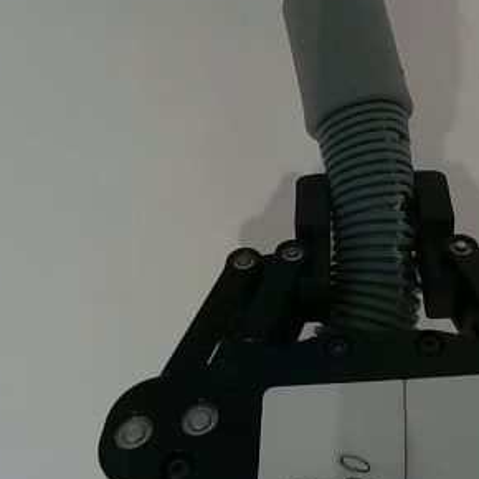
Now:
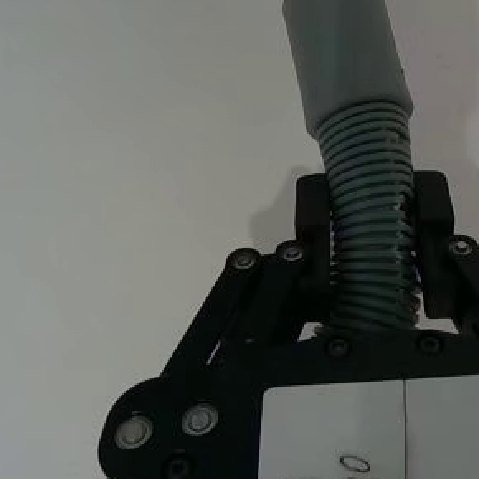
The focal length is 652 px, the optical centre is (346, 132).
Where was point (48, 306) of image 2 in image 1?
[83, 228]
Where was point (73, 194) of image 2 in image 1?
[110, 125]
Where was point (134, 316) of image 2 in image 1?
[167, 241]
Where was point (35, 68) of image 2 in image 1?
[76, 6]
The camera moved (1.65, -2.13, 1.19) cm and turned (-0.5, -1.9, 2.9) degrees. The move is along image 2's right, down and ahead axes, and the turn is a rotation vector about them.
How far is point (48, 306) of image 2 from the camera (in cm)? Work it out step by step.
In image 1: (83, 228)
Lens distortion: small
With the camera's turn undone = (83, 228) rotated by (0.5, 1.9, -2.9) degrees = (113, 233)
Shift in y = 233 - 306 = -73 px
Pixels from centre = 233 - 132 = 101 px
Depth = (focal length * move down - pixels from centre * move ahead) / shift = (652 * (-2.13) - 101 * 1.19) / (-73) = (-1388.76 - 120.19) / (-73) = -1508.95 / (-73) = 20.7 cm
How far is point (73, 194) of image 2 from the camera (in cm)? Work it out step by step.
In image 1: (110, 125)
Lens distortion: small
With the camera's turn undone = (110, 125) rotated by (0.5, 1.9, -2.9) degrees = (134, 131)
Shift in y = 131 - 194 = -63 px
Pixels from centre = 131 - 132 = -1 px
Depth = (focal length * move down - pixels from centre * move ahead) / shift = (652 * (-2.13) - (-1) * 1.19) / (-63) = (-1388.76 - (-1.19)) / (-63) = -1387.57 / (-63) = 22.0 cm
